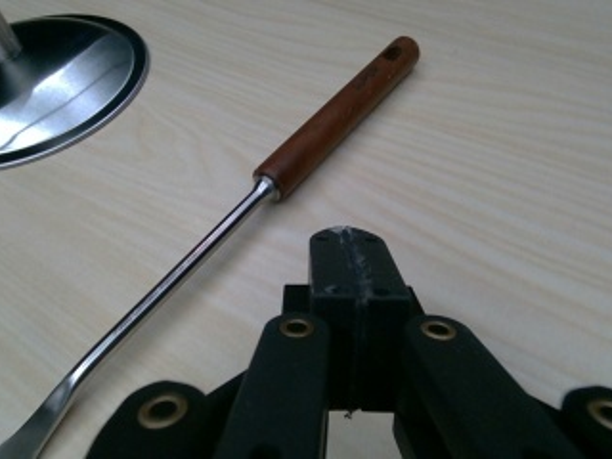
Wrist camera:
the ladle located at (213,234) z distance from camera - 162 millimetres.
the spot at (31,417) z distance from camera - 132 millimetres.
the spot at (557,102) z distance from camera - 212 millimetres.
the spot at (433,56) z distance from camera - 240 millimetres.
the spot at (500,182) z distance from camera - 184 millimetres.
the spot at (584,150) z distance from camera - 192 millimetres.
